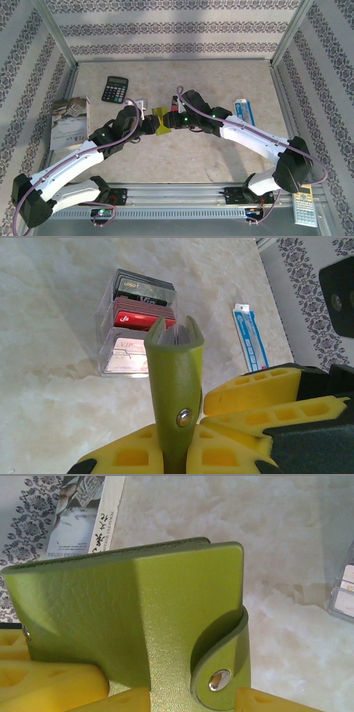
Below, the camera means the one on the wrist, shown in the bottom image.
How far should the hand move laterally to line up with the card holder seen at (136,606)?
Left by 1.9 cm
